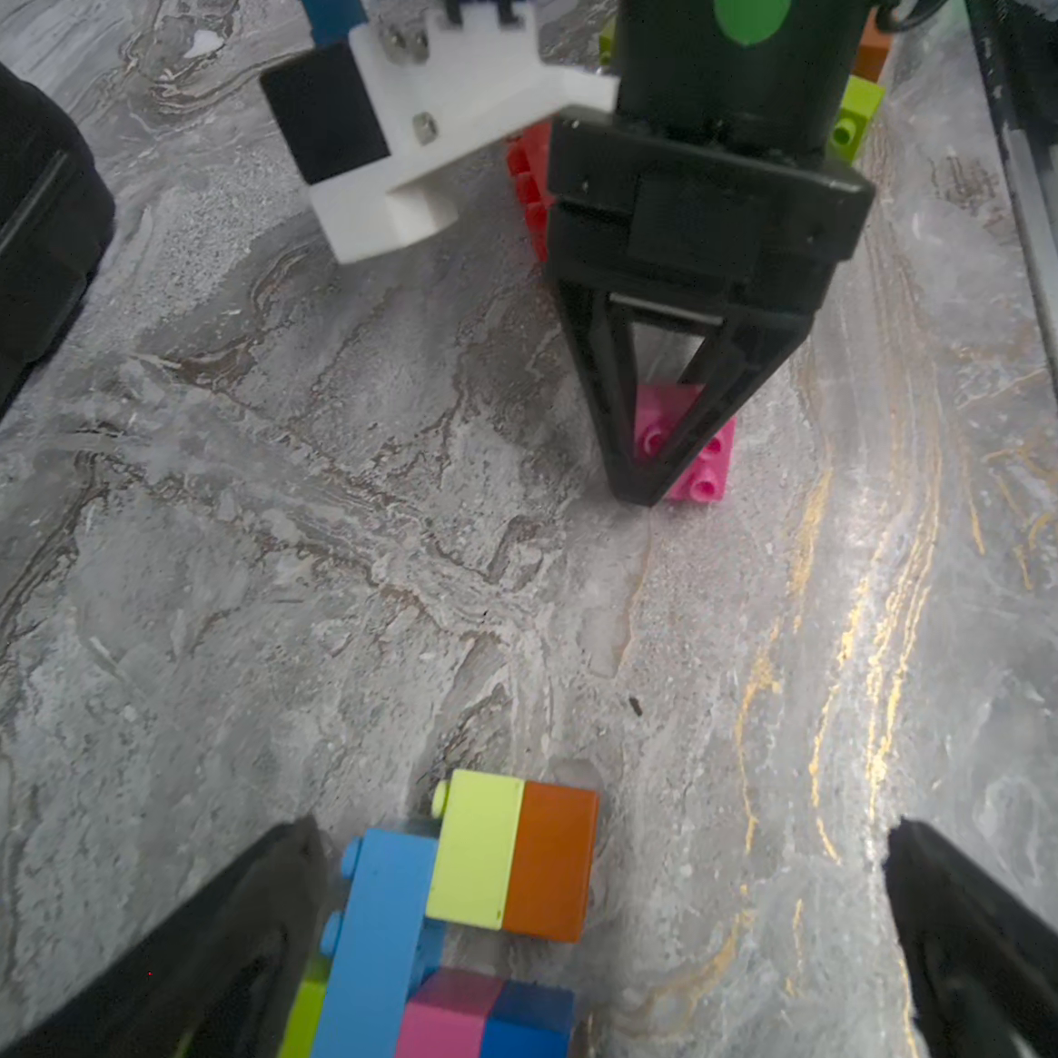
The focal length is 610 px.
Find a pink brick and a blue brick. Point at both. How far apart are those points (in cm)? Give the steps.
Pink brick: at (450, 1004), depth ~ 14.5 cm
Blue brick: at (523, 1053), depth ~ 13.8 cm
Gap across the image ~ 1.9 cm
Depth gap = 14.5 - 13.8 = 0.7 cm
Total distance = sqrt(gap across the image**2 + depth gap**2) = sqrt(1.9**2 + 0.7**2) = 2.0 cm
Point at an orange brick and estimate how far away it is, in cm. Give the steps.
Location: (559, 811)
Edge pixels: (513, 856), (590, 868)
Span in the image = sqrt((590 - 513)**2 + (868 - 856)**2) = 78 px
Physical span ~ 1.9 cm
Depth = focal length * physical span / span in the image = 610 * 1.9 / 78 = 14.9 cm
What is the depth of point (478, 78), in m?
0.151
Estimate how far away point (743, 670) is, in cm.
19.7
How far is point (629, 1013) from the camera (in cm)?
16.6
